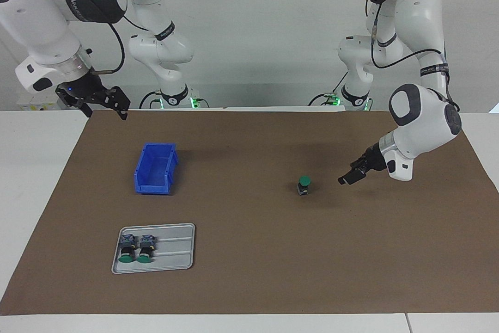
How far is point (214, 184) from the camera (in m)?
1.02
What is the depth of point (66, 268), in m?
0.84
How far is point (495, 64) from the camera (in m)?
1.84
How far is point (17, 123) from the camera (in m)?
1.18
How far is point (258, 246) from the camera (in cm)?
89.4
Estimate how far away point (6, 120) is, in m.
1.18
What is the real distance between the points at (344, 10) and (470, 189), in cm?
108.1
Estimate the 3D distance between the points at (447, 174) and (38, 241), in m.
1.43
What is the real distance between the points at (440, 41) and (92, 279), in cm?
115.6
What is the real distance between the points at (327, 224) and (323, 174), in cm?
19.8
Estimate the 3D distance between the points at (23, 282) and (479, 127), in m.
1.74
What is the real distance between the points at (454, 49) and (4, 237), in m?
2.35
